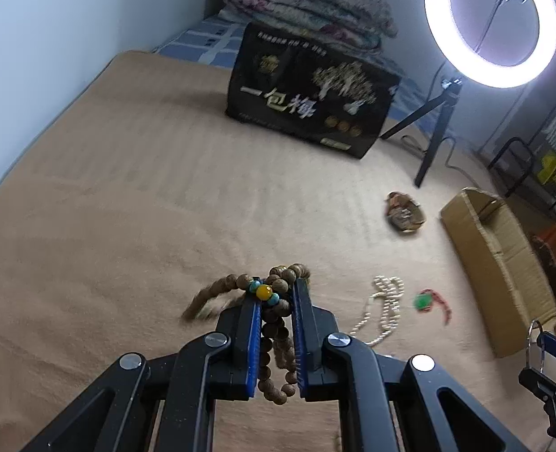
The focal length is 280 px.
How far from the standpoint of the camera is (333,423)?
0.18m

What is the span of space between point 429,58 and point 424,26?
0.748 feet

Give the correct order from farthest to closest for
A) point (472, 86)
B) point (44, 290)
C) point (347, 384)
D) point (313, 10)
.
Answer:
point (472, 86) → point (313, 10) → point (44, 290) → point (347, 384)

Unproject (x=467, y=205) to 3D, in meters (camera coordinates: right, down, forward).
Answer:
(0.271, -0.027, 0.328)

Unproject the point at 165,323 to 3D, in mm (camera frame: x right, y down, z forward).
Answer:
(-88, 76, 194)

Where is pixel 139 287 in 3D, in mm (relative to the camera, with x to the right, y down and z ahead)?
(-113, 51, 203)

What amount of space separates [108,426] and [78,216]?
0.24 m

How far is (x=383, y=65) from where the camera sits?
3.655ft

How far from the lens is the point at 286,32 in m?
0.30

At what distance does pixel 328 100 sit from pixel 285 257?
0.24 meters

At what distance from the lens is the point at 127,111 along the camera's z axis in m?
0.33

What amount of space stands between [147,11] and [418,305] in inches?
28.82

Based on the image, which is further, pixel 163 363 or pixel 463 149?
pixel 463 149

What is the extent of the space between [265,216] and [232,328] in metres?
0.21

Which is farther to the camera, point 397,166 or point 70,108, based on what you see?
point 397,166

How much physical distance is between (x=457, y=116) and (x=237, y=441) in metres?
2.19

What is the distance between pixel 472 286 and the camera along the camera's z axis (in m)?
0.31

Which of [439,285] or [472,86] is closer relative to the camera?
[439,285]

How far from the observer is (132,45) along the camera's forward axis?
1.433ft

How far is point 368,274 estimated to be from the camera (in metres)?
0.28

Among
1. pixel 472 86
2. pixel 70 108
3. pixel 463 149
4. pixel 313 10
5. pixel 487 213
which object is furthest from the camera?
pixel 472 86

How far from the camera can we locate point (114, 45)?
0.37 meters

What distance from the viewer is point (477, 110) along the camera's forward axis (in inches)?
59.83
